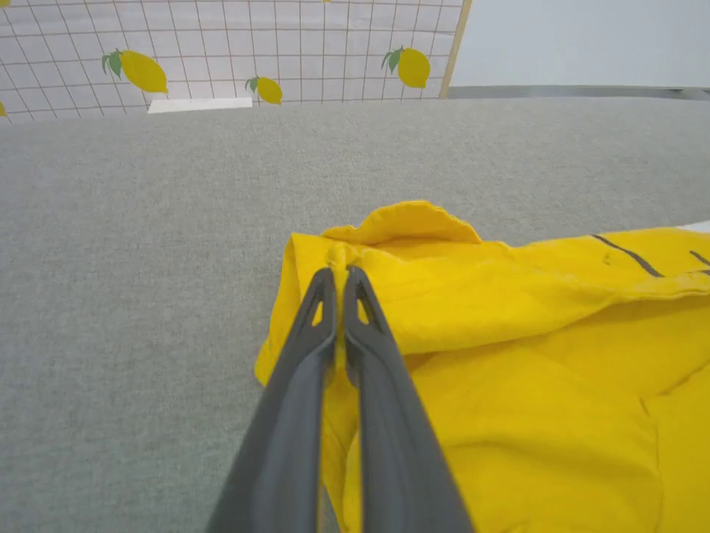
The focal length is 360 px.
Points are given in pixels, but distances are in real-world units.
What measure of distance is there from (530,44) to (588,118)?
852mm

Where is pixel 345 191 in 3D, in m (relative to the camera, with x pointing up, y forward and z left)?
(0.052, 0.247, 0.007)

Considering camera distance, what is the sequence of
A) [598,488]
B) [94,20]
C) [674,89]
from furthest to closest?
[674,89] > [94,20] > [598,488]

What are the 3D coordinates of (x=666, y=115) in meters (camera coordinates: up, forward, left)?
(0.170, 0.411, -0.353)

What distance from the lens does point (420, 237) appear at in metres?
0.187

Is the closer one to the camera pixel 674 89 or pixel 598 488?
pixel 598 488

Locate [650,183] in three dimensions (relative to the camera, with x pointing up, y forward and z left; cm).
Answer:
(6.6, 29.4, -23.6)

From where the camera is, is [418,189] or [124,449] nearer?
[124,449]

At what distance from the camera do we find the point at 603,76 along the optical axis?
1.169m

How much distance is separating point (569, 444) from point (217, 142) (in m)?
0.292

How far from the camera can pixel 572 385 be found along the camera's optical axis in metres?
0.167

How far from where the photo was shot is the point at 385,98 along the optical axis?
2.838 feet

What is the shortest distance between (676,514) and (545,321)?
0.090 meters

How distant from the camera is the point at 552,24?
3.256 ft

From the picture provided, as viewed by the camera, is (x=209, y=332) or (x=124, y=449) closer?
(x=124, y=449)

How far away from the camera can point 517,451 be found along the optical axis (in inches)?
5.86

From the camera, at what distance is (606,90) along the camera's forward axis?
1.209m

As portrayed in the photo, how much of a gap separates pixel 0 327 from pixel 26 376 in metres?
0.036

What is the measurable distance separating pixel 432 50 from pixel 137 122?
72.2 cm

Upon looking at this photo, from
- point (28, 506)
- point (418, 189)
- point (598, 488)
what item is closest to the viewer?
point (28, 506)

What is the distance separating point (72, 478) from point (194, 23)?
0.784m

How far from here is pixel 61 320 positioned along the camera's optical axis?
6.56 inches

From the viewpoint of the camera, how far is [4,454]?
13.1 centimetres
